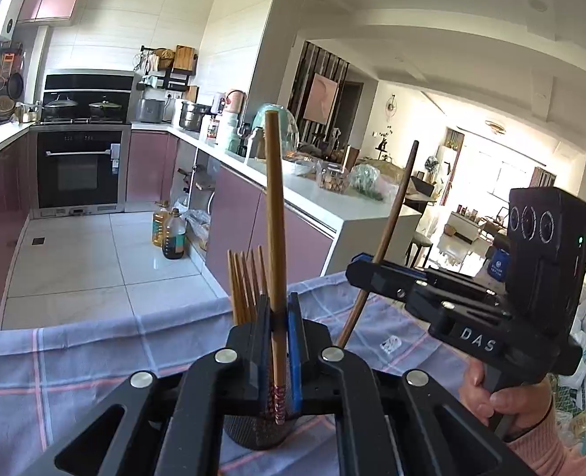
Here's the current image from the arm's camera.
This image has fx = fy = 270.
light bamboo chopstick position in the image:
x=274, y=229
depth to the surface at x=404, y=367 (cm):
40.8
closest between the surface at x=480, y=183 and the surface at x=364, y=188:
surface at x=364, y=188
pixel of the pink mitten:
pink mitten not visible
